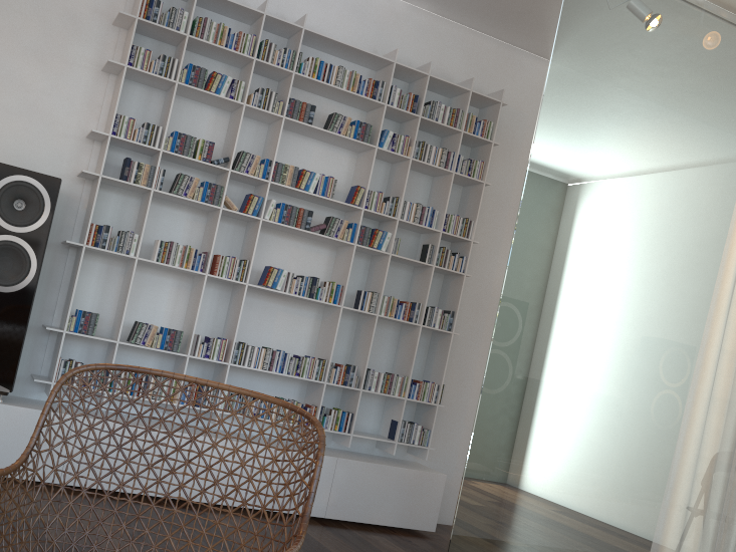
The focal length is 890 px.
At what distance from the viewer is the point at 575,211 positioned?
7.75 feet

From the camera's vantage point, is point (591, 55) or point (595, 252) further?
point (591, 55)

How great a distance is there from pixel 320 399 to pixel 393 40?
199 centimetres

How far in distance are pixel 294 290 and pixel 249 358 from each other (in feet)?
1.34

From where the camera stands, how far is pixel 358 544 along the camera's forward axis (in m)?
4.03

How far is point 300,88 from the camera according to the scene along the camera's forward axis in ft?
15.3

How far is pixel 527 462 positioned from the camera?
2288 millimetres

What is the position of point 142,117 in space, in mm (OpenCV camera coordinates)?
(-1095, -765, 4342)

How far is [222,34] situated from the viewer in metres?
4.31

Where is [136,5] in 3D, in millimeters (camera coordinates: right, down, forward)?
(-1089, -1268, 4229)

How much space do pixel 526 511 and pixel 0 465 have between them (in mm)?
2492

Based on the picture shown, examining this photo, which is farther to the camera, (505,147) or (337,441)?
(505,147)

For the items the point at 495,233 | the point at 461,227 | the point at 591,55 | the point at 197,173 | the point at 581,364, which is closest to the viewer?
the point at 581,364

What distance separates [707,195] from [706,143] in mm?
127

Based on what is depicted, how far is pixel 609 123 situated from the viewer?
2.32 meters

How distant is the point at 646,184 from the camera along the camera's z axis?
213 cm

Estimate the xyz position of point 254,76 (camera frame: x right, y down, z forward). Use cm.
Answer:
(-58, -101, 457)

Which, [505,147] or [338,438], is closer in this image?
[338,438]

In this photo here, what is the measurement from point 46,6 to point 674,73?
309cm

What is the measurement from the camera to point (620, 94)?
7.58ft

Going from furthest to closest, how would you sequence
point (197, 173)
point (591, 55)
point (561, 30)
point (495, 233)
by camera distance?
1. point (495, 233)
2. point (197, 173)
3. point (561, 30)
4. point (591, 55)

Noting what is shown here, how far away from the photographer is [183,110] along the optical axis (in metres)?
4.42

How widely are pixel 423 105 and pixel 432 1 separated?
593 mm
